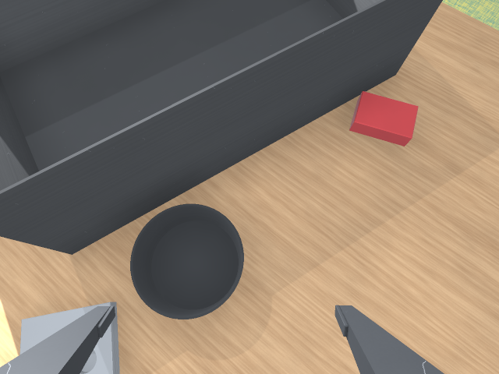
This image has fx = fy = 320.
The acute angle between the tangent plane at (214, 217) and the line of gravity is 7°.
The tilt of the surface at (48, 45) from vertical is 1°.
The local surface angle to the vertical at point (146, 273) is 8°.
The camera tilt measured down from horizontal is 70°.
